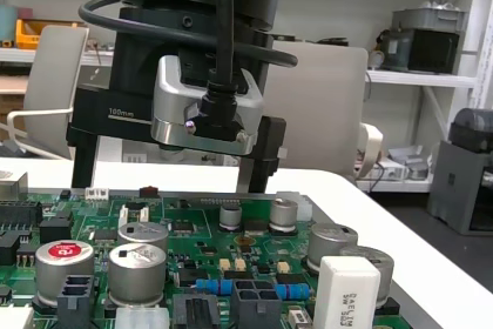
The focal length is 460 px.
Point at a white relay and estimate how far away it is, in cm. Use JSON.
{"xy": [346, 300], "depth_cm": 13.0}
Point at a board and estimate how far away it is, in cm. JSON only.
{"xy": [0, 250], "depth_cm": 17.0}
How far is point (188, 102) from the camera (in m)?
0.166
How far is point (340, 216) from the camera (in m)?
0.676
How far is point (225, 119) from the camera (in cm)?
15.7
